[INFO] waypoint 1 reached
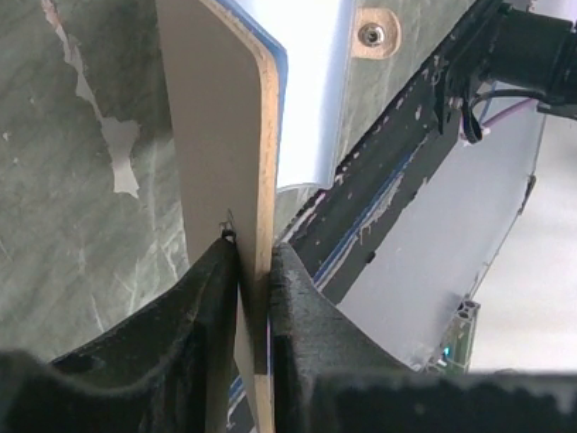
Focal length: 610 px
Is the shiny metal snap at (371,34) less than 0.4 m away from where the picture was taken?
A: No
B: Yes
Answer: B: Yes
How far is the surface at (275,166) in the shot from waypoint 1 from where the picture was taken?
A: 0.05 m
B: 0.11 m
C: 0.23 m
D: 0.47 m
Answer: B: 0.11 m
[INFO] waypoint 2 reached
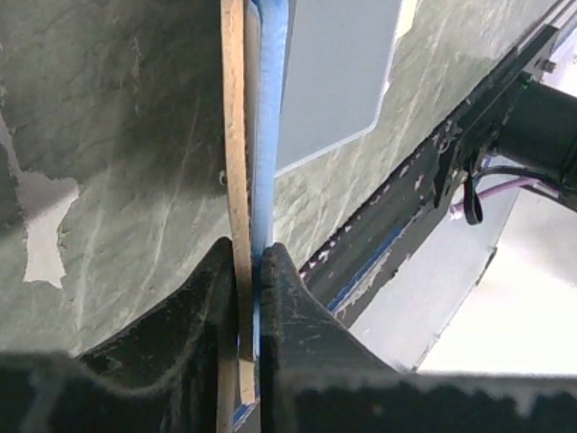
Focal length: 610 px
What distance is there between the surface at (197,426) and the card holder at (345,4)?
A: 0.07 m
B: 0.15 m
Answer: B: 0.15 m
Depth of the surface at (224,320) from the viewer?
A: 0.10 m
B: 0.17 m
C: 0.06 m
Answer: A: 0.10 m
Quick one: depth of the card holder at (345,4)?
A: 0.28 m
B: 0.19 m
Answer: B: 0.19 m
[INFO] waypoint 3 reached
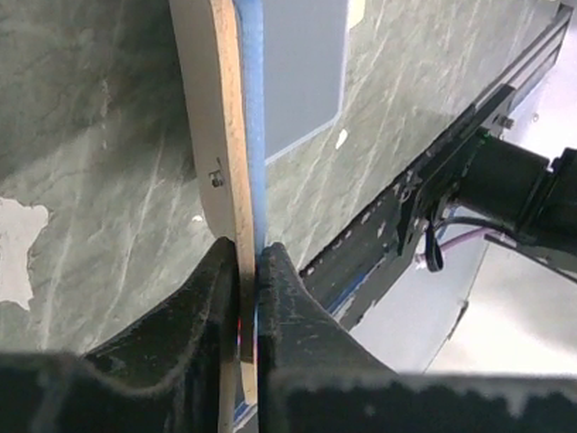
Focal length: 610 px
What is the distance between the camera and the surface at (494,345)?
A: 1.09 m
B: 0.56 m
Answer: A: 1.09 m
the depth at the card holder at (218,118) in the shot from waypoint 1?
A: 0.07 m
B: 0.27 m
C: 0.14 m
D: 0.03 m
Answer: C: 0.14 m
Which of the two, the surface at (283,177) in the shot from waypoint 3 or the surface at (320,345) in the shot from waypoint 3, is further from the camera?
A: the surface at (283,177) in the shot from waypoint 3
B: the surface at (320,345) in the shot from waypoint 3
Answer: A: the surface at (283,177) in the shot from waypoint 3
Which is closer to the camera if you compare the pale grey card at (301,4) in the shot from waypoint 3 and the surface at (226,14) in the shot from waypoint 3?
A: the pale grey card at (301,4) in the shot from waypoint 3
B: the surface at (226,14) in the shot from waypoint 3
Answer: B: the surface at (226,14) in the shot from waypoint 3
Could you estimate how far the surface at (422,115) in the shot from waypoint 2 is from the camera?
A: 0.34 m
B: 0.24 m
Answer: A: 0.34 m
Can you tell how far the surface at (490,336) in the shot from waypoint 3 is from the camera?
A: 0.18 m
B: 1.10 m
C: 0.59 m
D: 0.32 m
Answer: B: 1.10 m
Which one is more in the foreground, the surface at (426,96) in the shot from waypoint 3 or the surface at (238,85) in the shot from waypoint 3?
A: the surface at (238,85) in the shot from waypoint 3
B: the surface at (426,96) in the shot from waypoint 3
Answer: A: the surface at (238,85) in the shot from waypoint 3
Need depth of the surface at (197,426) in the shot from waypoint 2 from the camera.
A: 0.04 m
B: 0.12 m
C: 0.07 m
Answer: C: 0.07 m
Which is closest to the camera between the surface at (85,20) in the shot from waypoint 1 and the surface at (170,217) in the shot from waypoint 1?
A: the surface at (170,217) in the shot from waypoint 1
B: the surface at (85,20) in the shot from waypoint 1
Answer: B: the surface at (85,20) in the shot from waypoint 1
